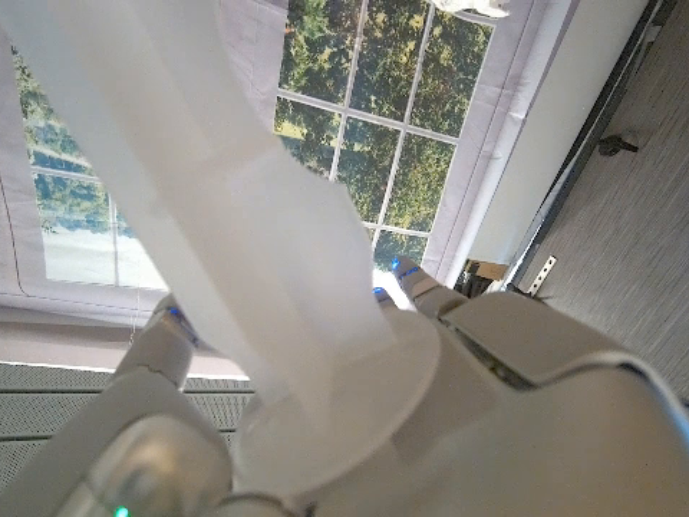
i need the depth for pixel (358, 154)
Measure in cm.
About 64.0 cm.
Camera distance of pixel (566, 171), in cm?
About 158.5 cm.
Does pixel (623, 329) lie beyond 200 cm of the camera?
Nope.
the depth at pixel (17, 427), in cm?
About 113.9 cm.
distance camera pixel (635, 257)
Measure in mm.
About 1316 mm.
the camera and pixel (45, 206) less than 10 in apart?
Nope.
